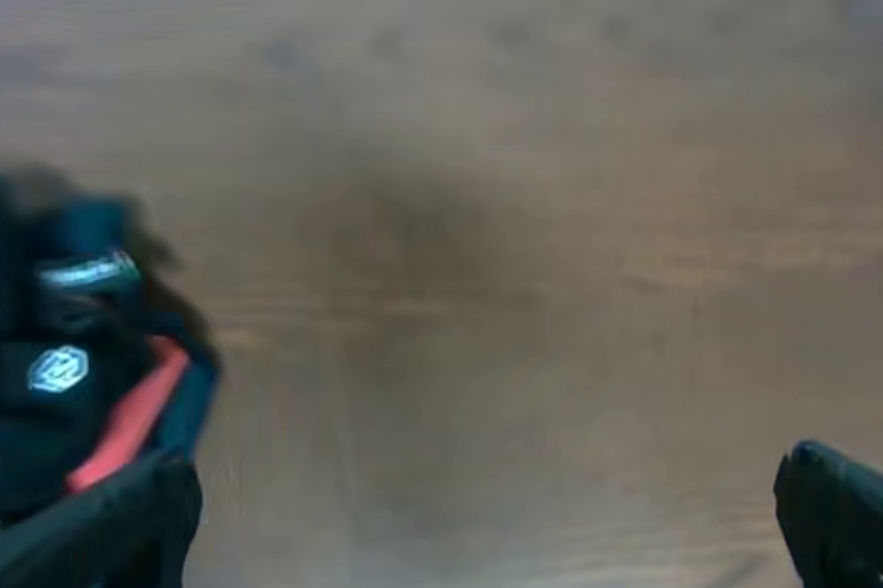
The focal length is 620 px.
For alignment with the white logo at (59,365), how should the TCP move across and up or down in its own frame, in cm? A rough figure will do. left: 19 centimetres, down: 9 centimetres
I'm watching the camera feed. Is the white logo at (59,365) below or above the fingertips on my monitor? above
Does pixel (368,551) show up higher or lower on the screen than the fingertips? lower
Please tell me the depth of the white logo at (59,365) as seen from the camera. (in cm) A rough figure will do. 27 centimetres
